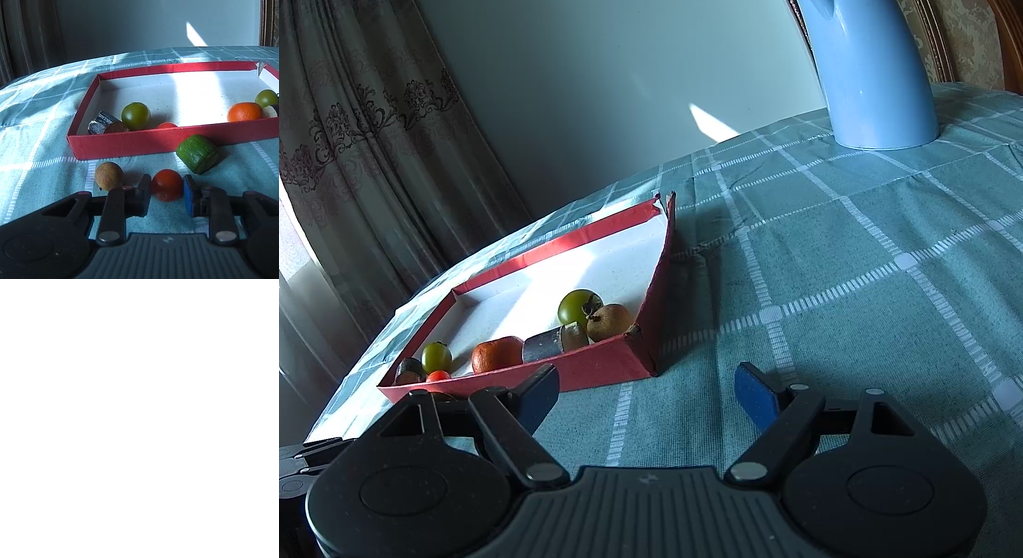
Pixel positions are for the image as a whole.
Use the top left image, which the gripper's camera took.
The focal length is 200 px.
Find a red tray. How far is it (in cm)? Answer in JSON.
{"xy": [156, 141], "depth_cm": 19.1}
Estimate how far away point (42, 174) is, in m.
0.18
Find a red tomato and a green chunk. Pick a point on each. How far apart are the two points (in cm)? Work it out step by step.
Red tomato: pixel (167, 184), depth ≈ 14.2 cm
Green chunk: pixel (198, 157), depth ≈ 16.7 cm
Gap across the image ≈ 3.1 cm
Depth gap = 16.7 - 14.2 = 2.5 cm
Distance = √(gap across the image² + depth gap²) = √(3.1² + 2.5²) = 4.0 cm
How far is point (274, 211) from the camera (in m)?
0.07
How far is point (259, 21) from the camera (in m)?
0.85
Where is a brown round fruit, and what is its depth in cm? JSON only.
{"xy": [109, 176], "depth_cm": 15.6}
